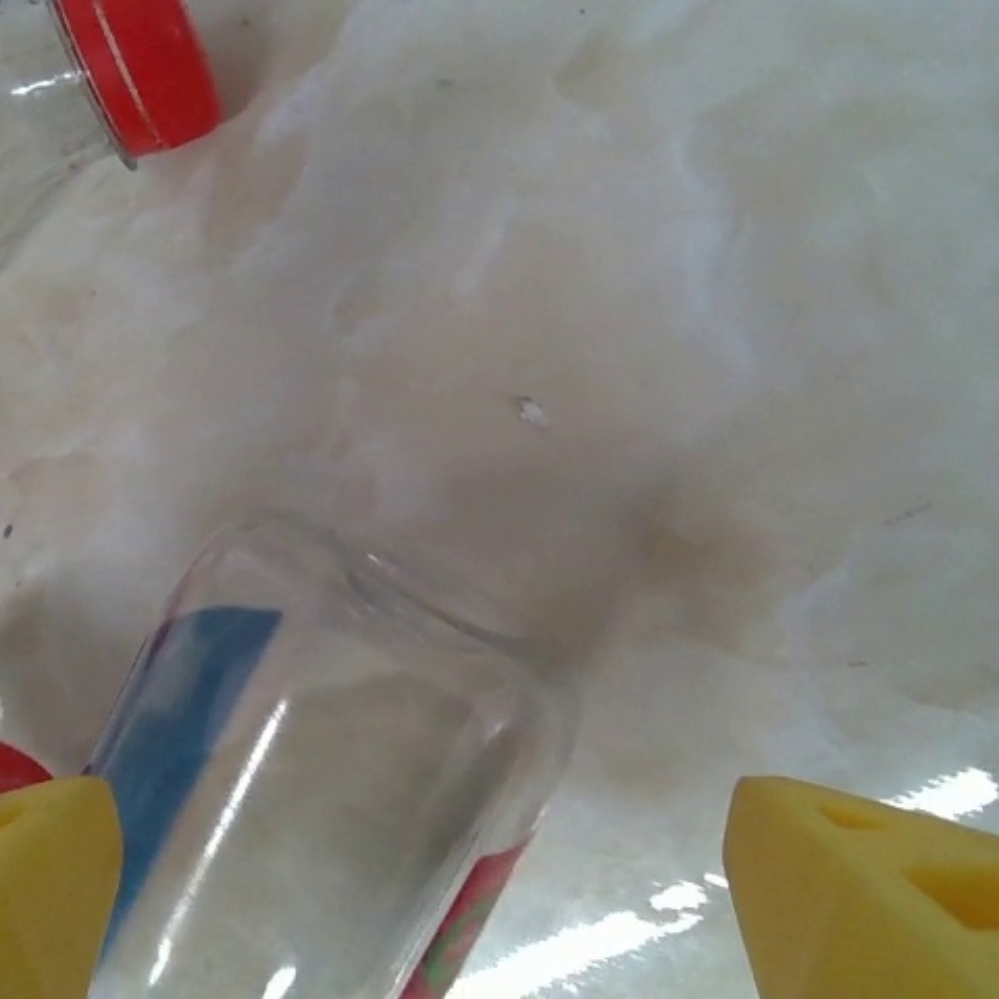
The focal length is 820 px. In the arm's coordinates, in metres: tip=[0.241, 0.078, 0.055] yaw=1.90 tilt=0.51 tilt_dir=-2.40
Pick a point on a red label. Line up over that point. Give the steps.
Red label: pixel (446, 956)
Spot straight below the gripper: (486, 719)
Gap right in the image ≈ -0.007 m
Gap up in the image ≈ -0.042 m
Image right, in the arm's axes = (cos(yaw), sin(yaw)) = (cos(1.90), sin(1.90)) = (-0.323, 0.946)
Image up, in the arm's axes = (-sin(yaw), cos(yaw)) = (-0.946, -0.323)
Move = gap right × image right + gap up × image up = -0.007 × (-0.323, 0.946) + (-0.042) × (-0.946, -0.323) = (0.042, 0.007) m
New position = tip + move = (0.241, 0.078) + (0.042, 0.007) = (0.283, 0.085) m
Distance to move = √(0.042² + 0.007²) = 0.043 m
Lined up before moving (within 0.02 m)? 0.043 ≥ 0.02, so no
